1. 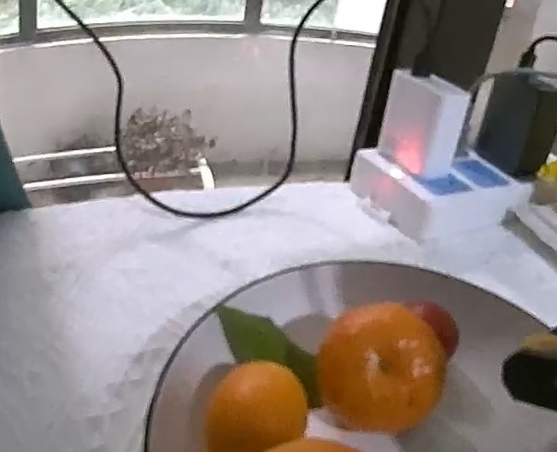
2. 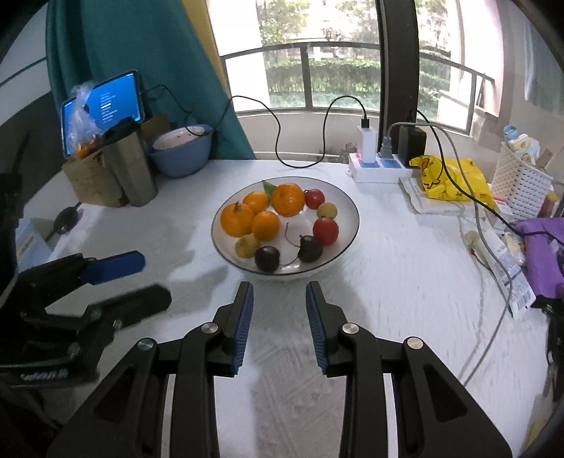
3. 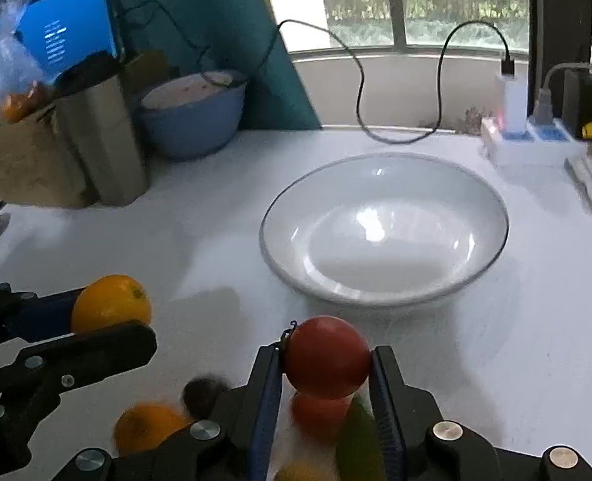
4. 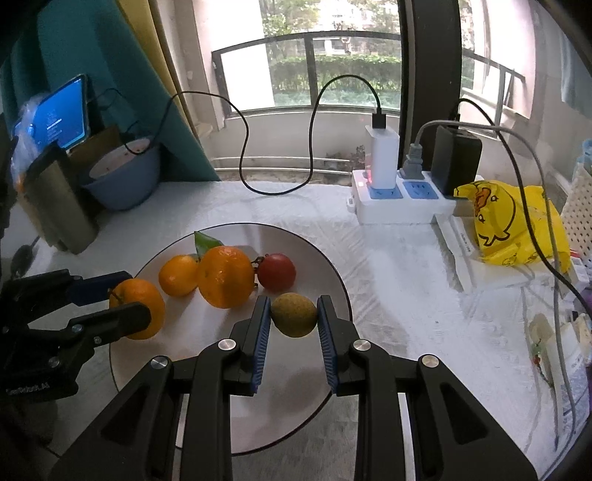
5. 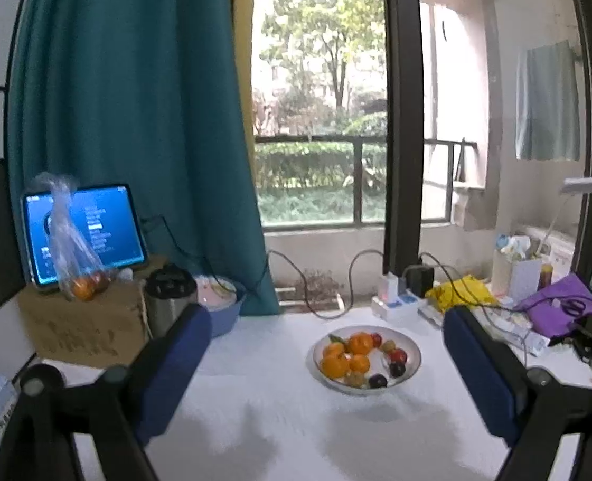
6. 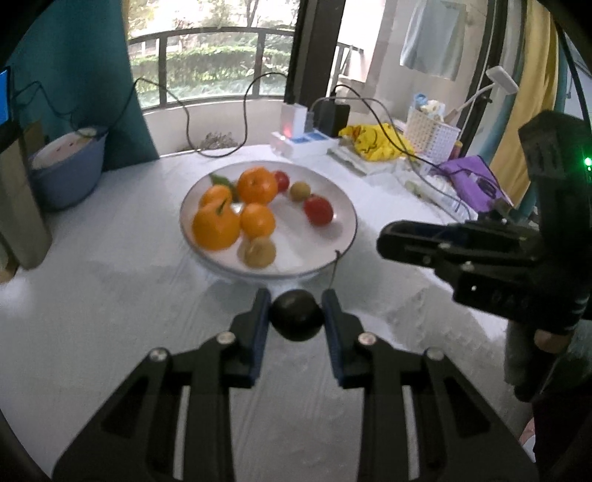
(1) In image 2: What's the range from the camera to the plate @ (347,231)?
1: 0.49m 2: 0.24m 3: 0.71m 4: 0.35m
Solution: 2: 0.24m
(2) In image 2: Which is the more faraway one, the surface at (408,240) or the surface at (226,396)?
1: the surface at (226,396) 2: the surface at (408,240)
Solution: 2: the surface at (408,240)
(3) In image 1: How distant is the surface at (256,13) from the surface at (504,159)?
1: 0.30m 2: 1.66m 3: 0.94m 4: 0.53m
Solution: 2: 1.66m
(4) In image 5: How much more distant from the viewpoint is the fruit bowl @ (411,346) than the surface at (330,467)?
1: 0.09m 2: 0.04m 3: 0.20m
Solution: 3: 0.20m
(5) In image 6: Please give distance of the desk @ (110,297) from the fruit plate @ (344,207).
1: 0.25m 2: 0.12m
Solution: 1: 0.25m
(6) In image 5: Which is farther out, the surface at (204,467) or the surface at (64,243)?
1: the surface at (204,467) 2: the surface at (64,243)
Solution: 2: the surface at (64,243)
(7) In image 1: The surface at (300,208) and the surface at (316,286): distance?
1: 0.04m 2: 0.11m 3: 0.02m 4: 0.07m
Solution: 2: 0.11m
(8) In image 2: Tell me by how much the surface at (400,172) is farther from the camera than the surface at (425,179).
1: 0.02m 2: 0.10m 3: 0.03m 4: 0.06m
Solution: 4: 0.06m
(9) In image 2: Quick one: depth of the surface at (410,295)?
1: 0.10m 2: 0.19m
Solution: 2: 0.19m
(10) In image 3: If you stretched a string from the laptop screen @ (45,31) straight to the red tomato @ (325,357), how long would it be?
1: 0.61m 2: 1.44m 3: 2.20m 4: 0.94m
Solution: 1: 0.61m
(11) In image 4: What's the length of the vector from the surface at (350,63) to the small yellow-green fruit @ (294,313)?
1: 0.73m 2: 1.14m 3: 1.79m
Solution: 3: 1.79m
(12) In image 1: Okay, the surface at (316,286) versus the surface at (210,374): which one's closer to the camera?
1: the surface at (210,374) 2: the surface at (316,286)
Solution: 1: the surface at (210,374)
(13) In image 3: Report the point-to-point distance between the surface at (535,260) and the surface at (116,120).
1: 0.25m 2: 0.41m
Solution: 2: 0.41m
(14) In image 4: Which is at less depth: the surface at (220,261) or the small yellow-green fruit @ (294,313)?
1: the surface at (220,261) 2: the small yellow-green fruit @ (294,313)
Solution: 2: the small yellow-green fruit @ (294,313)
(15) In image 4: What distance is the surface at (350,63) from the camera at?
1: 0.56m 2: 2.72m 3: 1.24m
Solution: 3: 1.24m
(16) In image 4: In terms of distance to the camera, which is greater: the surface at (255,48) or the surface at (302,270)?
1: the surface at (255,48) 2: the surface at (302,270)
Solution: 1: the surface at (255,48)
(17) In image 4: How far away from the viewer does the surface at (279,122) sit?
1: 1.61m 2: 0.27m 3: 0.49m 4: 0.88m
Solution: 1: 1.61m
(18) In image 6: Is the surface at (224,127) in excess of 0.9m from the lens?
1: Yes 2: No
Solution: 1: Yes
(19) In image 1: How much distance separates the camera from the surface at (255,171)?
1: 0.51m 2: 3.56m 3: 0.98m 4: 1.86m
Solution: 4: 1.86m
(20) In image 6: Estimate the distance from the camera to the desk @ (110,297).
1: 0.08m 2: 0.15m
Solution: 2: 0.15m
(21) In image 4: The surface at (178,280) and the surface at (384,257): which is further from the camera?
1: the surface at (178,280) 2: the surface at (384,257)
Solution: 2: the surface at (384,257)
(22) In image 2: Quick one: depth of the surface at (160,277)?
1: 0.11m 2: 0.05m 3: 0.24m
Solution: 3: 0.24m
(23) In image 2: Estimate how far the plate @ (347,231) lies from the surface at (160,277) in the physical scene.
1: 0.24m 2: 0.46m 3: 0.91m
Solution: 1: 0.24m
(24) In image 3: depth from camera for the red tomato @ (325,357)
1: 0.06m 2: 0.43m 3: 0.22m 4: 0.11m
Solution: 4: 0.11m
